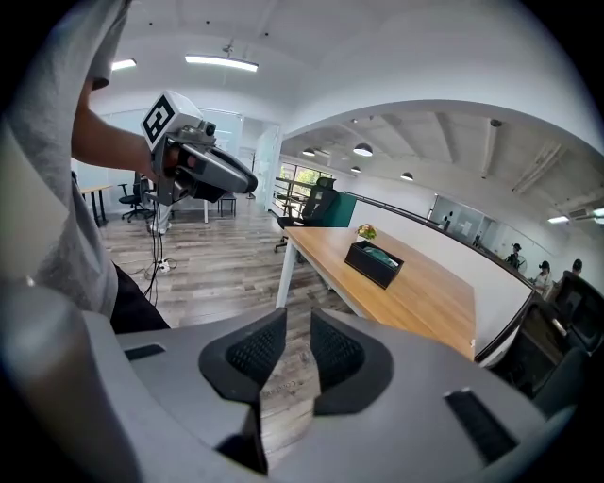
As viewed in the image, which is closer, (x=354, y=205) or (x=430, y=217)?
(x=354, y=205)

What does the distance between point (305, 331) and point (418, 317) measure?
0.903 meters

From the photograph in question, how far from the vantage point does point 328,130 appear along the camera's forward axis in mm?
4637

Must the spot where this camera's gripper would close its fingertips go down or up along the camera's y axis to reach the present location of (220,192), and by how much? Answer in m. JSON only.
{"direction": "up", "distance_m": 0.125}

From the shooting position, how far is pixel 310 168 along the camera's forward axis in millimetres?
5728

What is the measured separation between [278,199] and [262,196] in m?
0.692

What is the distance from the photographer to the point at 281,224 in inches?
75.62

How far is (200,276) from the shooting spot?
128.0 cm

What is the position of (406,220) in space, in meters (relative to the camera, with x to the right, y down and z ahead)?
(0.927, -0.170, 1.123)

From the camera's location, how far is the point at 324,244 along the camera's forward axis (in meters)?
0.742

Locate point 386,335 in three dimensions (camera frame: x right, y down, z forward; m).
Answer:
(0.044, 0.051, 0.062)

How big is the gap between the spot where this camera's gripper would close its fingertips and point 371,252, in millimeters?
526

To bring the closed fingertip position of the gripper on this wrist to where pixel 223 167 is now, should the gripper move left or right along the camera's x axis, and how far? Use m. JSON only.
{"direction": "left", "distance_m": 0.088}

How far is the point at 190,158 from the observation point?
0.137 m

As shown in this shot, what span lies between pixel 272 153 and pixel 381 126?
3564mm

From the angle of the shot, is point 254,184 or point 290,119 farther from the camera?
point 290,119

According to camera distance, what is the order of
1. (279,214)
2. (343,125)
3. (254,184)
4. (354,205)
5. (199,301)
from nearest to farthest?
(254,184)
(199,301)
(354,205)
(279,214)
(343,125)

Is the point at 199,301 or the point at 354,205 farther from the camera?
the point at 354,205

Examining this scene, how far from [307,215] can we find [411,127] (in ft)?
14.289

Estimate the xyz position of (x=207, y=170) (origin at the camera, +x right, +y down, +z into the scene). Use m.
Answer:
(-0.115, -0.083, 0.143)

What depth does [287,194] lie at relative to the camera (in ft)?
10.833

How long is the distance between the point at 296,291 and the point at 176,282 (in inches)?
48.88

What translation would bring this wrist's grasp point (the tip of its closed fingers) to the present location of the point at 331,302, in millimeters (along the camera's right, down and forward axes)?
(300, 599, 1282)

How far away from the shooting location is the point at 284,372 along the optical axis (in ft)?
2.361

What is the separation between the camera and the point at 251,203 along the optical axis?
4.536 m

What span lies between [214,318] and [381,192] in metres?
7.222

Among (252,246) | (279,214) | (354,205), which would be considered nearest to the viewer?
(354,205)
